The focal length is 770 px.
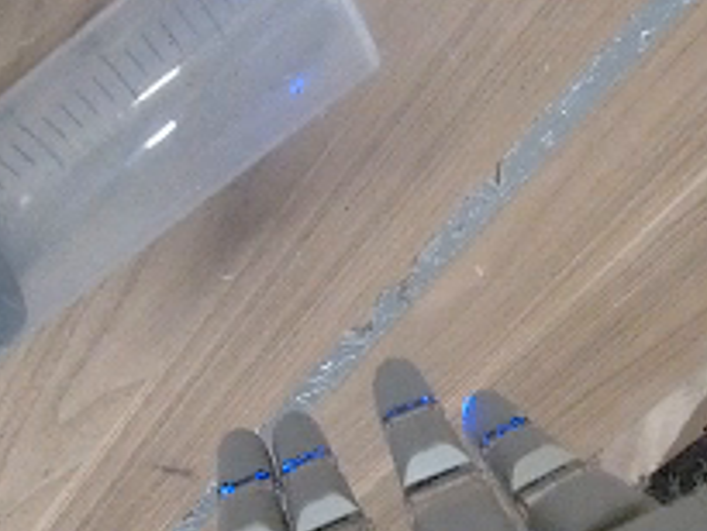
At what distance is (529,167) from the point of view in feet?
1.037

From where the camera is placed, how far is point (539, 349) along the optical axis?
1.351 ft

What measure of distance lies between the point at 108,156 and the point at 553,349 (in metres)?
0.279

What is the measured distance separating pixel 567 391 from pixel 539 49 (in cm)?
22.6

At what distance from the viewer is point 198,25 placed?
198 mm

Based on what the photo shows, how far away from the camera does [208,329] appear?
12.21 inches

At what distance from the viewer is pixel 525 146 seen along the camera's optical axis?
0.309 metres

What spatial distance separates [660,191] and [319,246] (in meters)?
0.162

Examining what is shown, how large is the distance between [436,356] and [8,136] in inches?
8.96

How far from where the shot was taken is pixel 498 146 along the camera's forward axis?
0.304m

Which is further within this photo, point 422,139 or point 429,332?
point 429,332

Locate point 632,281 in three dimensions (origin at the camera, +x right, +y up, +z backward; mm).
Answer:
(142, -10, -398)

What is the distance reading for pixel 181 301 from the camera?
0.295 m

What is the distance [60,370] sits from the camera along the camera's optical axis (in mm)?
295

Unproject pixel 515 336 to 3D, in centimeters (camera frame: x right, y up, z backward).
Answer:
(8.2, -3.5, -39.3)

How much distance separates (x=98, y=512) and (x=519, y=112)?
25.4cm

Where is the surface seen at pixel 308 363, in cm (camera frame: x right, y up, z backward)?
(-2.0, -4.3, -34.7)

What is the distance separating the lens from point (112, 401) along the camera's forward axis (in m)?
0.317

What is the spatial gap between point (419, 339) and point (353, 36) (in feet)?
0.626
